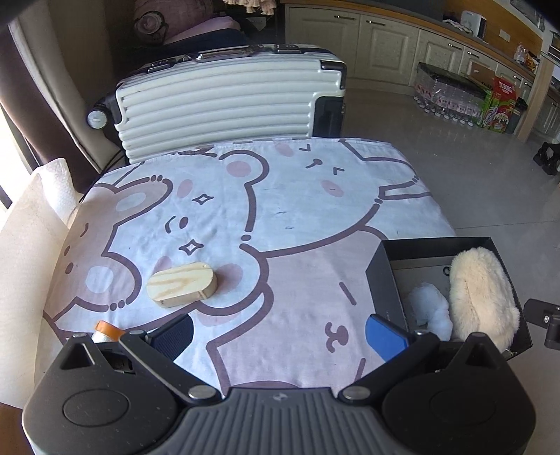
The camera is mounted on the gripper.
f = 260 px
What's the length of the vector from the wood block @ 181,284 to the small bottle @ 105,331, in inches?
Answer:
roughly 4.6 in
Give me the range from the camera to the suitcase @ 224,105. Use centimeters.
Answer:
roughly 44.3 cm
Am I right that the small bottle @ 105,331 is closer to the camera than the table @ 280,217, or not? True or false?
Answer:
true
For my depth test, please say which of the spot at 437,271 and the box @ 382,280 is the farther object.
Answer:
the spot at 437,271
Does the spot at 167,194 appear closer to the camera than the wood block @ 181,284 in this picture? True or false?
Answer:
false
